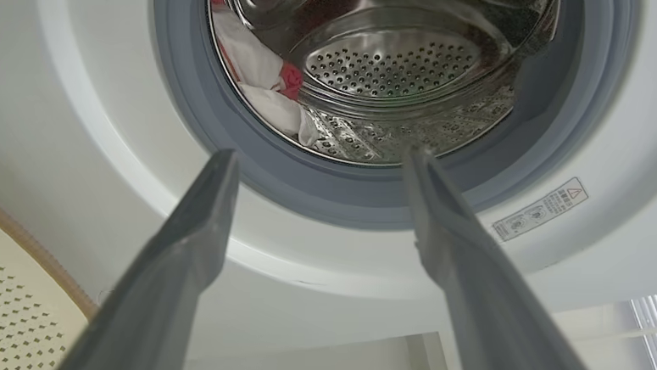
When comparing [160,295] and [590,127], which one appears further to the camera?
[590,127]

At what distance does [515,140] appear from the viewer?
358 millimetres

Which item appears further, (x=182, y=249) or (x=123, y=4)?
(x=123, y=4)

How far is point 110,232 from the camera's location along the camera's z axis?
1.458 feet

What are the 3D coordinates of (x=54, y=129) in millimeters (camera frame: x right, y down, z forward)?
(-245, -49, 367)

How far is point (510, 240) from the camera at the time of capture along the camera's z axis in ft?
1.30

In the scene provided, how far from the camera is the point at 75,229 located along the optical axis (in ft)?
1.48

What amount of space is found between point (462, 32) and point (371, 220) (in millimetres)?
425

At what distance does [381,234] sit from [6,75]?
36.1 cm

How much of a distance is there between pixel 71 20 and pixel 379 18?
47.0cm

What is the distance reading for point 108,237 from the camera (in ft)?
1.48

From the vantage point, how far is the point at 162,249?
0.08 m

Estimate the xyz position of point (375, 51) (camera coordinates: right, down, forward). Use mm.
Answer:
(79, -229, 702)

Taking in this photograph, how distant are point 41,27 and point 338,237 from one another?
0.31 metres

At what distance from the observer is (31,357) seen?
438mm

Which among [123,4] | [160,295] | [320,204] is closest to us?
[160,295]

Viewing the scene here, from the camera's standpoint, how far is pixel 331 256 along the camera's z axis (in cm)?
44.3
